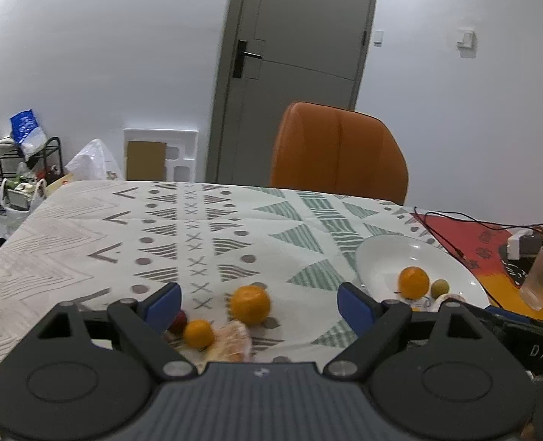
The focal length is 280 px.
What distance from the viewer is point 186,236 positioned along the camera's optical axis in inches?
13.62

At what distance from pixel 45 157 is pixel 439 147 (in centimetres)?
202.0

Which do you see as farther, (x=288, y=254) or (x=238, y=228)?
(x=238, y=228)

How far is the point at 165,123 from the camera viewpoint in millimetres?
1488

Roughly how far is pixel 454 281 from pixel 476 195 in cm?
71.7

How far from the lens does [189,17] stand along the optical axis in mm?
1204

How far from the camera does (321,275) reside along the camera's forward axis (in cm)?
32.4

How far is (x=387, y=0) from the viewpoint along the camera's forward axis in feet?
3.87

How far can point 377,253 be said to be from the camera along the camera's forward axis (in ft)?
1.16

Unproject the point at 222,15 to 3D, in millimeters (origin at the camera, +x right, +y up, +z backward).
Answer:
(-258, 1132, -1236)

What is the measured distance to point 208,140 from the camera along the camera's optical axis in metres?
1.59

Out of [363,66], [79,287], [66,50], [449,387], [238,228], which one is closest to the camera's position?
[449,387]

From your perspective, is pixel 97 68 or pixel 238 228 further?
pixel 97 68

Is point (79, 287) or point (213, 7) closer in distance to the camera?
point (79, 287)

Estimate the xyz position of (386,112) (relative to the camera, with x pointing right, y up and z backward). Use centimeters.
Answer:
(62.5, 58.3, -135.2)

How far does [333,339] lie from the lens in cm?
24.8

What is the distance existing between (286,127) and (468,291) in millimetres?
562

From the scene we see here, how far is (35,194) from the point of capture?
110.2 centimetres

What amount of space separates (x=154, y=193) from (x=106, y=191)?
3.45 inches

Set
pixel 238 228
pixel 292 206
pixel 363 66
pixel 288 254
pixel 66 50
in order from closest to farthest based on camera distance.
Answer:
pixel 288 254, pixel 238 228, pixel 292 206, pixel 66 50, pixel 363 66

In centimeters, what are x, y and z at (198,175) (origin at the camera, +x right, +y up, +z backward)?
(-44.6, 27.5, -167.0)

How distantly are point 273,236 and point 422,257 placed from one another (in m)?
0.22

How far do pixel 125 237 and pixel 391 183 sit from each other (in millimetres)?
758
